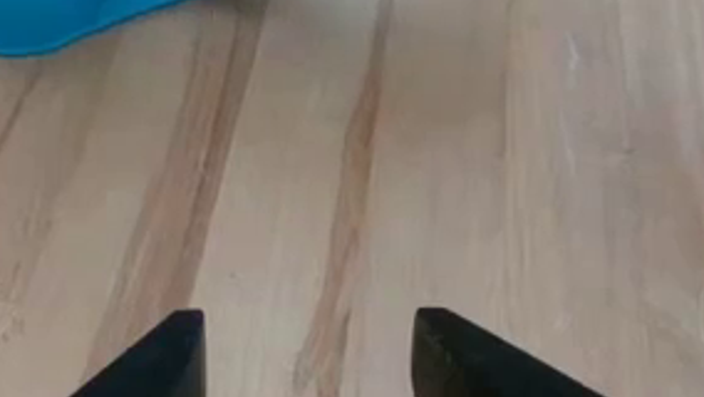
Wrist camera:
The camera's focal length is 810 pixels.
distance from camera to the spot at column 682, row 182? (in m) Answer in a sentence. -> Along the camera's viewing axis, the spot at column 682, row 182 is 0.30 metres out.
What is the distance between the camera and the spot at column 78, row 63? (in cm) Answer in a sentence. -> The spot at column 78, row 63 has a depth from the camera of 27 centimetres.
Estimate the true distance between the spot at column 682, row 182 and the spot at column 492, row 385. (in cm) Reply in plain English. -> Straight-line distance, the spot at column 682, row 182 to the spot at column 492, row 385: 24 centimetres.
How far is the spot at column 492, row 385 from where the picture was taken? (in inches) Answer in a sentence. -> The spot at column 492, row 385 has a depth from the camera of 3 inches.
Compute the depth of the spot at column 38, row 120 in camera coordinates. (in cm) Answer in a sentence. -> The range from the camera to the spot at column 38, row 120 is 25 centimetres.
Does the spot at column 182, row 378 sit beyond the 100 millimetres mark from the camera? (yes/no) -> no
